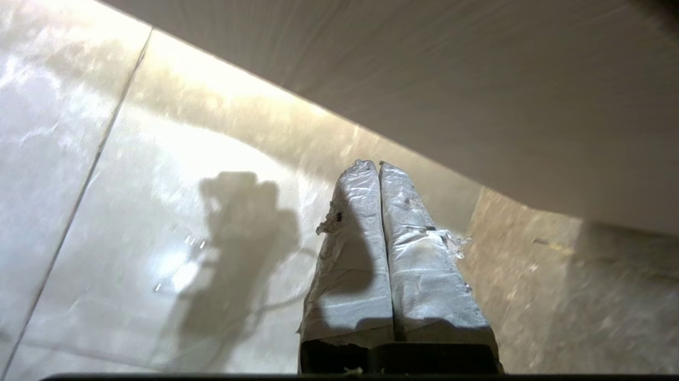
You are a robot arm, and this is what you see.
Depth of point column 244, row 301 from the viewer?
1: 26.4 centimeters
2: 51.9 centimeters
2: 51.9 centimeters
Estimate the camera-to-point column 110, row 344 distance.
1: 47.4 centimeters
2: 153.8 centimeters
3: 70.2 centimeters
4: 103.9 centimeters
1: 47.4 centimeters
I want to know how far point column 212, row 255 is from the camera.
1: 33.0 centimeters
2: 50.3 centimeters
2: 50.3 centimeters
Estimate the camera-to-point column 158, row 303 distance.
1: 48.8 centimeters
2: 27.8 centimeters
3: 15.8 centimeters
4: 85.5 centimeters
1: 48.8 centimeters
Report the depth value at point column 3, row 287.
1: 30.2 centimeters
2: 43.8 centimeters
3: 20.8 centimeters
2: 43.8 centimeters
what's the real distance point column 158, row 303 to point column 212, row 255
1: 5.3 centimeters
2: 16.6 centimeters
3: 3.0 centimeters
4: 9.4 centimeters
4: 9.4 centimeters
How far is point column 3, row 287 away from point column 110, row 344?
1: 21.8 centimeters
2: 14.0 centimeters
2: 14.0 centimeters
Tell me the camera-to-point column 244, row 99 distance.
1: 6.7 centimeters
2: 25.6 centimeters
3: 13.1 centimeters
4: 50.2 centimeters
4: 50.2 centimeters
